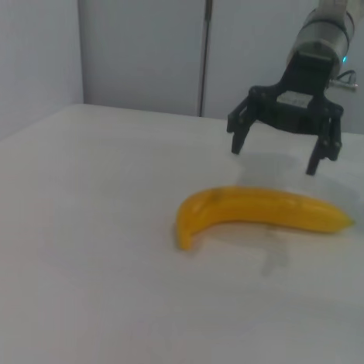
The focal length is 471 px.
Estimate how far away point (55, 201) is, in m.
0.53
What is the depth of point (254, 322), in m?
0.36
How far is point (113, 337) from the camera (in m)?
0.34
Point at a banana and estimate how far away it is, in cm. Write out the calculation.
Location: (264, 210)
Endpoints: (175, 221), (329, 204)
Size in the image = √((329 − 175)² + (221 − 204)²) = 155 px
Actual size ≈ 16.2 cm
Distance from the camera = focal length × actual size / size in the image = 471 × 16.2 / 155 = 49.2 cm
